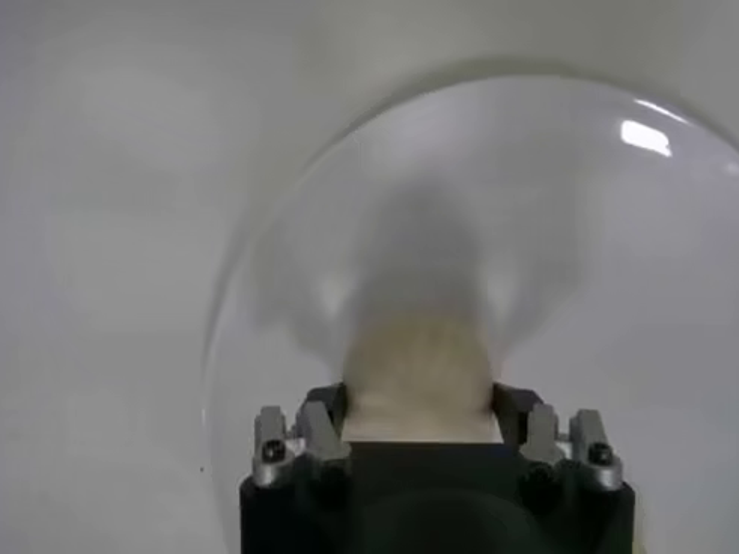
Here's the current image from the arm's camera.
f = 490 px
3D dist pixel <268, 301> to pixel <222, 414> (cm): 6
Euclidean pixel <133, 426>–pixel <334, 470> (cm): 15
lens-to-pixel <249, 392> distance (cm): 25
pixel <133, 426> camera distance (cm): 25
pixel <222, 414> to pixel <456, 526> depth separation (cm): 13
